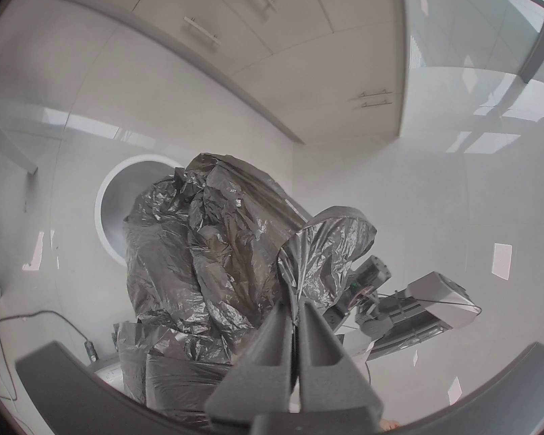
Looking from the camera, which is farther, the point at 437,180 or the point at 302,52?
the point at 437,180

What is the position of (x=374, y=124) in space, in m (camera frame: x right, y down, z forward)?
(0.587, -0.543, 0.825)

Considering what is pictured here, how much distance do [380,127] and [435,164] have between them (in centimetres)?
41.5

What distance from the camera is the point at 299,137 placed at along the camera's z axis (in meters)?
1.126

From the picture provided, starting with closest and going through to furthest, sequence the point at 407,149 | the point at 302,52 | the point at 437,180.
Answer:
the point at 302,52 → the point at 437,180 → the point at 407,149

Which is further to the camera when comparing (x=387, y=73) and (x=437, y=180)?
(x=437, y=180)

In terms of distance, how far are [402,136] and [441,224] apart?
59.8 centimetres

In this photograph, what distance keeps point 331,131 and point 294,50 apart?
64.0 centimetres

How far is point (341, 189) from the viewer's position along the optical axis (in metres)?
1.096

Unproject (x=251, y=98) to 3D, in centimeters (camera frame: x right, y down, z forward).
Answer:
(-12.0, -61.9, 80.3)

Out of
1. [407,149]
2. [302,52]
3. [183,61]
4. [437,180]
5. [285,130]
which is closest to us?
[302,52]

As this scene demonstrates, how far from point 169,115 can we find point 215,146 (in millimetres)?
235

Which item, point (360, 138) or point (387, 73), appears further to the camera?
point (360, 138)

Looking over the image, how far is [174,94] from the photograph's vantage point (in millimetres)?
528

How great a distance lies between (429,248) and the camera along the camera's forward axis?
0.771 meters

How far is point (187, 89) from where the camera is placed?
1.863 ft

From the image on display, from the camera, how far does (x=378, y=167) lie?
0.958 meters

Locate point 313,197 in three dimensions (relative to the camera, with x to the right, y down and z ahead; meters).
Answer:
(0.296, -0.144, 1.215)

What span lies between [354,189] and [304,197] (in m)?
0.364

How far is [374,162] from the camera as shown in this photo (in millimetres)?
968

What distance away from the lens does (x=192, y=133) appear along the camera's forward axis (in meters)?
0.622

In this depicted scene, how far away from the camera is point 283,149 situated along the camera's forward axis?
1.206 meters

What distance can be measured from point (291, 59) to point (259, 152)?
0.544m
